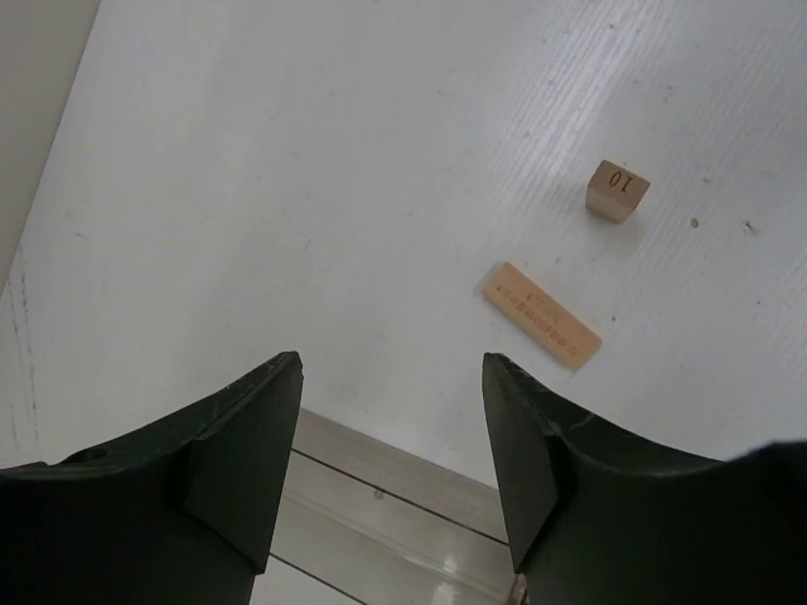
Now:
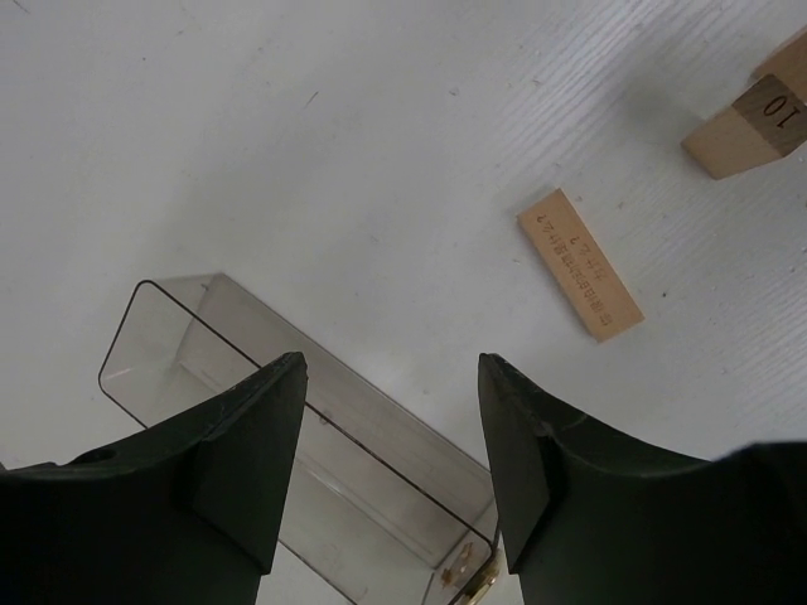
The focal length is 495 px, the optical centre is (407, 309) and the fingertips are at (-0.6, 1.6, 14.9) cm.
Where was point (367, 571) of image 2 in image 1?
out of view
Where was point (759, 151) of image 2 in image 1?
[621, 208]
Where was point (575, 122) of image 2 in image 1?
[505, 211]
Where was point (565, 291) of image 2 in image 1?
[535, 338]
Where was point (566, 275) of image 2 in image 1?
[531, 325]
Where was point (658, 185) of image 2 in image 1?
[580, 239]
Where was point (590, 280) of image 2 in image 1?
[551, 323]
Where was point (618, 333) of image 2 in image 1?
[588, 359]
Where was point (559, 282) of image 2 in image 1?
[528, 332]
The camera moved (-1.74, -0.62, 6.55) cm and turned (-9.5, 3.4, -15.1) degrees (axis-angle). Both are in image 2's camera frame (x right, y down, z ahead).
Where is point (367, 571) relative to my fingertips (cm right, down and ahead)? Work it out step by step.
Match in image 1: out of view, so can't triangulate
Depth ≈ 29.1 cm
Right of the camera ≈ -2.3 cm
Down from the camera ≈ 15.6 cm
Offset = (right, down, depth) - fingertips = (-2.3, 15.6, 29.1) - (-0.6, 1.6, 14.9) = (-1.7, 14.0, 14.2) cm
Would closing now pinch that exact spot? no
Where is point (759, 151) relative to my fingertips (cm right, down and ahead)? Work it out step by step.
Match in image 1: (621, 208)
Lens distortion: small
With the camera's turn undone = (621, 208) rotated by (9.5, -3.4, 15.1) degrees = (624, 181)
Shift in x = 624 - 759 = -135 px
Pixels from centre = 624 - 407 = 217 px
Depth = (focal length * move right - pixels from centre * move ahead) / shift = (495 * (-1.74) - 217 * 6.55) / (-135) = (-861.3 - 1421.35) / (-135) = -2282.65 / (-135) = 16.9 cm
Right of the camera ≈ 12.2 cm
Down from the camera ≈ -5.5 cm
Offset = (right, down, depth) - fingertips = (12.2, -5.5, 16.9) - (-0.6, 1.6, 14.9) = (12.8, -7.1, 2.0) cm
Would closing now pinch that exact spot? no
